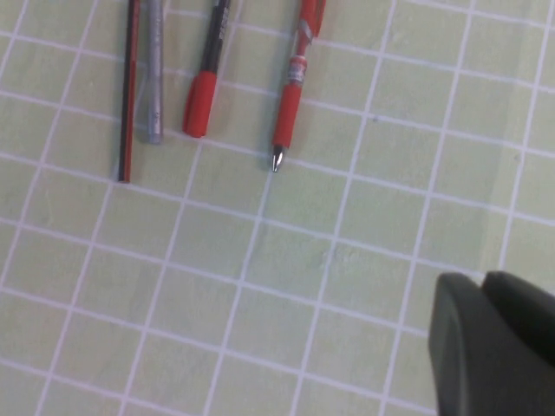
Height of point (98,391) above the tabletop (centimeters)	0.0
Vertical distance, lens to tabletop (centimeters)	31.4
